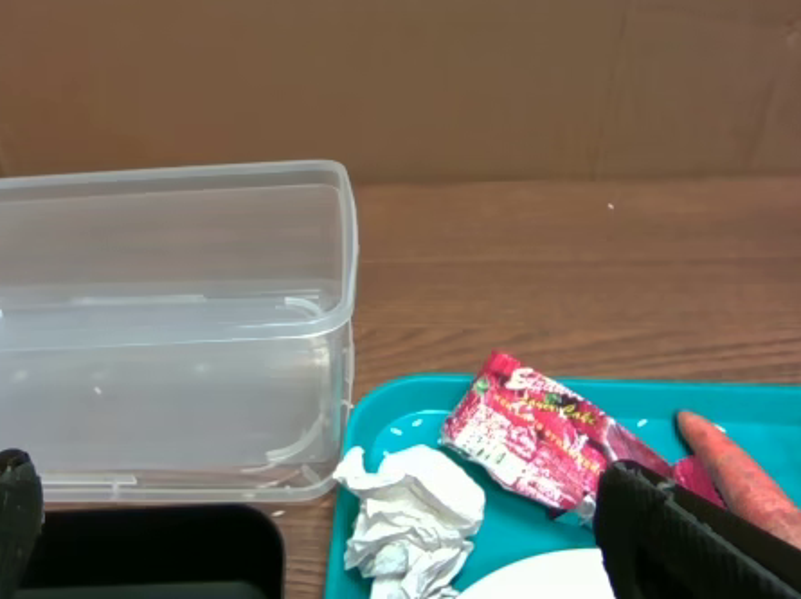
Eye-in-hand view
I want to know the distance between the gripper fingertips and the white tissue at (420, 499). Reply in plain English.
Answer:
From the end effector fingertips to the white tissue at (420, 499) it is 16.7cm.
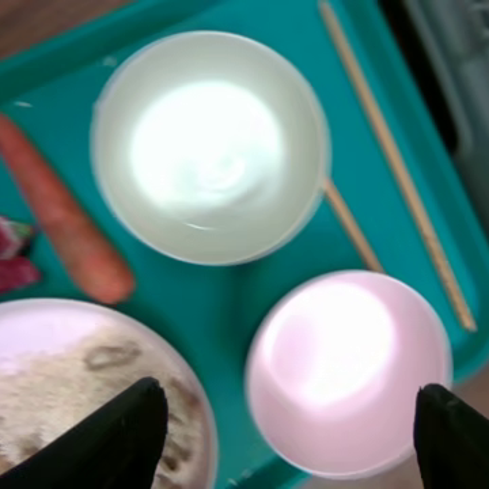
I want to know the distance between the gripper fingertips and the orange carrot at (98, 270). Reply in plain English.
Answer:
From the end effector fingertips to the orange carrot at (98, 270) it is 17.9cm.
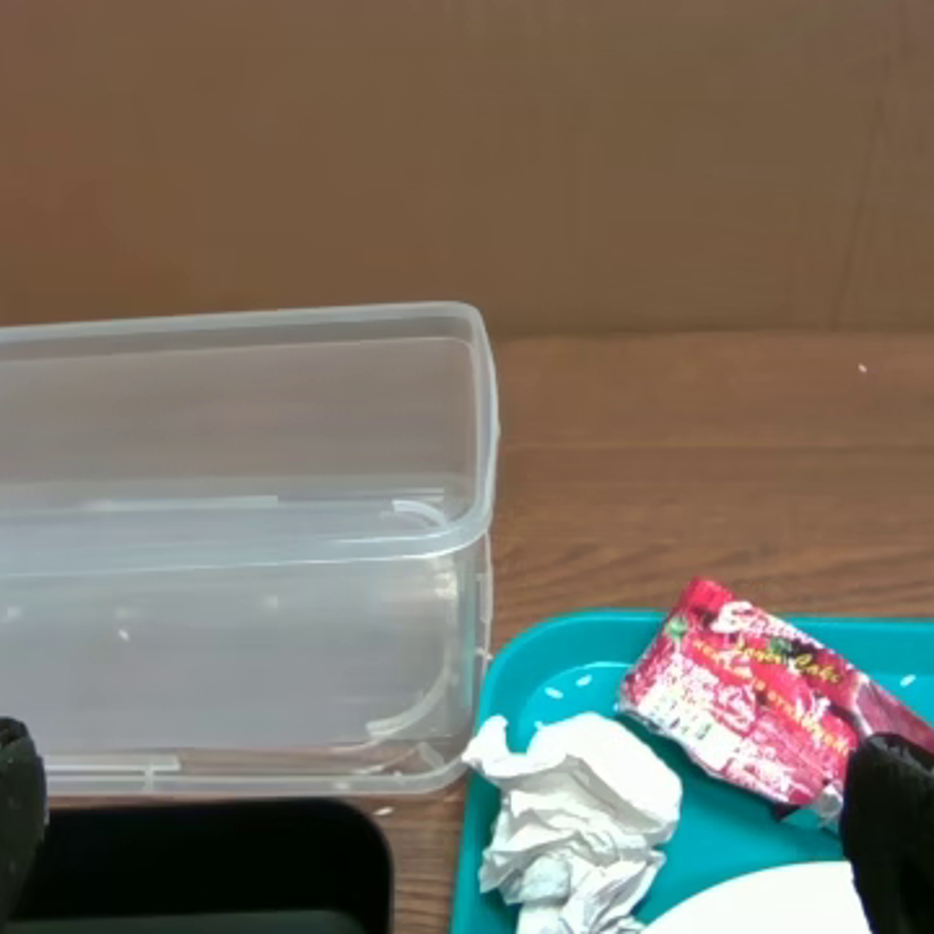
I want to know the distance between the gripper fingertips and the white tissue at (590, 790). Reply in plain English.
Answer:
From the end effector fingertips to the white tissue at (590, 790) it is 16.7cm.
